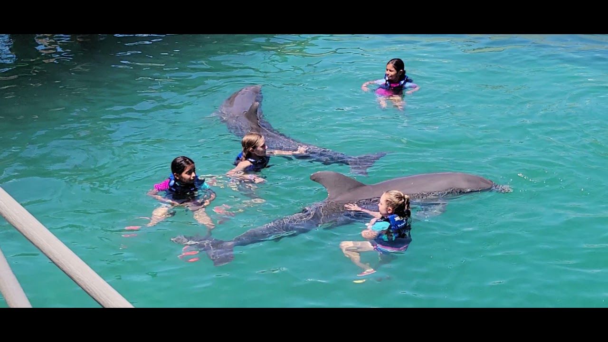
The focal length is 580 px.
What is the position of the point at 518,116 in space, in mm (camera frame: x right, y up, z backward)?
(3923, 1001, -10617)

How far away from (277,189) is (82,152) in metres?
3.46

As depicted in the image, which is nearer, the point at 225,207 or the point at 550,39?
the point at 225,207

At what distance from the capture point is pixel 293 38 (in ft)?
53.2

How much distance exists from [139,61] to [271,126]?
5.24 meters

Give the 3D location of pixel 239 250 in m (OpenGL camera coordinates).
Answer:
(-0.76, -0.94, -6.85)

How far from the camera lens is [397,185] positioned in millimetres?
7625

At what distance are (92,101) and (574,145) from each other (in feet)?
29.2

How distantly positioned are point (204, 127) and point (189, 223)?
3.33m

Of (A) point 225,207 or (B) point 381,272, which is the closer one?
(B) point 381,272

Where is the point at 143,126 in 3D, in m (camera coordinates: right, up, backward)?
(-2.89, 0.80, -10.49)

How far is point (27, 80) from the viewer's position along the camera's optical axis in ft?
41.4

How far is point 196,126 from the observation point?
10570 mm

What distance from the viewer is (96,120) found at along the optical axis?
1073 cm

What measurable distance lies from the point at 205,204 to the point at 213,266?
148 cm

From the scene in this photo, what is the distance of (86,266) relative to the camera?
3.11 meters

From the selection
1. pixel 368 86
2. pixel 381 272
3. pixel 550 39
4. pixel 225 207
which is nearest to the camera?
pixel 381 272

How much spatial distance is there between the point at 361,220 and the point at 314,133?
322 cm

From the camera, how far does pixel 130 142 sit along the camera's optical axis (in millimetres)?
9828

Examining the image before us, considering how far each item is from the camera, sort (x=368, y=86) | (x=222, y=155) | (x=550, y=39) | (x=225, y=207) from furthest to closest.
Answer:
(x=550, y=39), (x=368, y=86), (x=222, y=155), (x=225, y=207)

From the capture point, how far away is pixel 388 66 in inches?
450

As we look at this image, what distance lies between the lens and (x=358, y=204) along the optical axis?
738 cm

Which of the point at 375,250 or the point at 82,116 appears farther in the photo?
the point at 82,116
